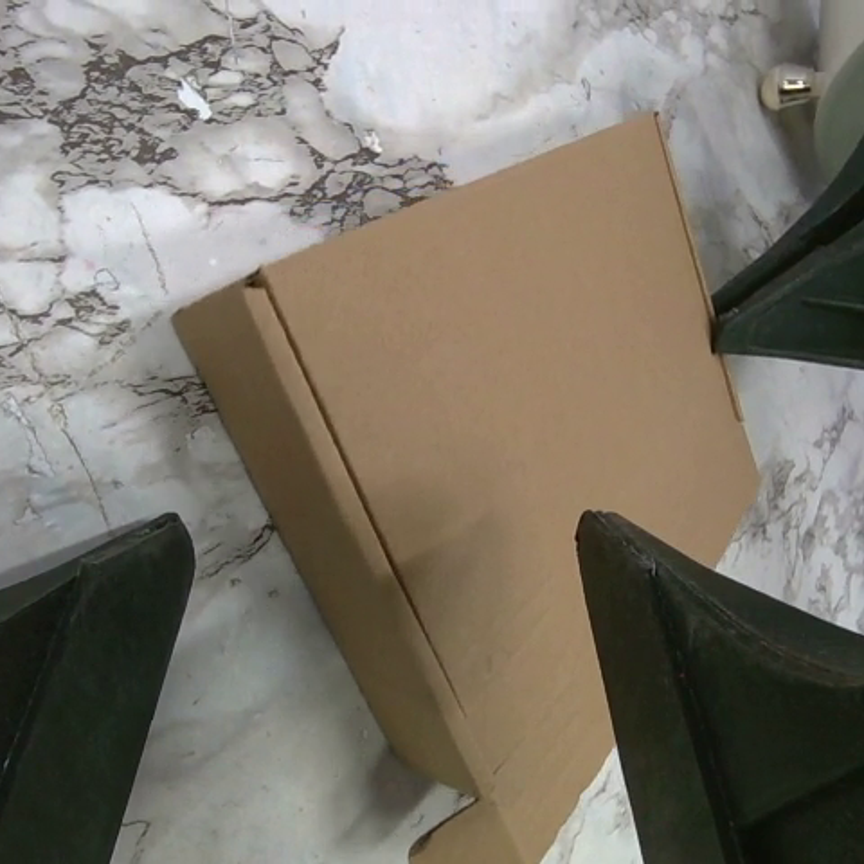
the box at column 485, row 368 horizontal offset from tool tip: right by 0.025 m
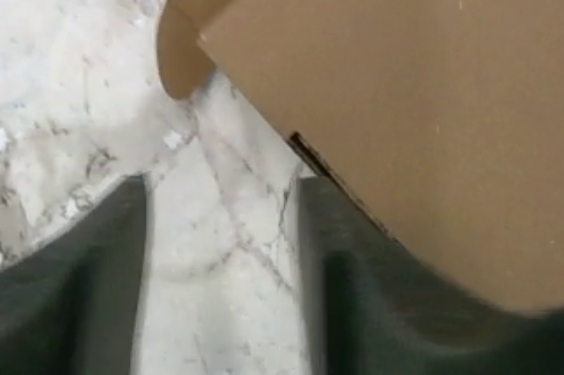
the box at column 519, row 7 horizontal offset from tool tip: right by 0.079 m
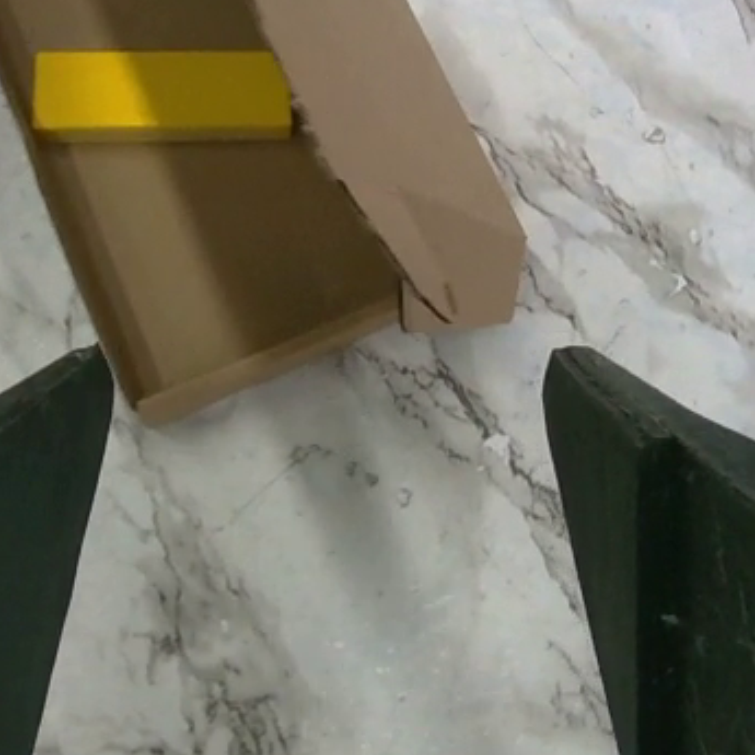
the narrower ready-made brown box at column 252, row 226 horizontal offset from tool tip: left by 0.031 m
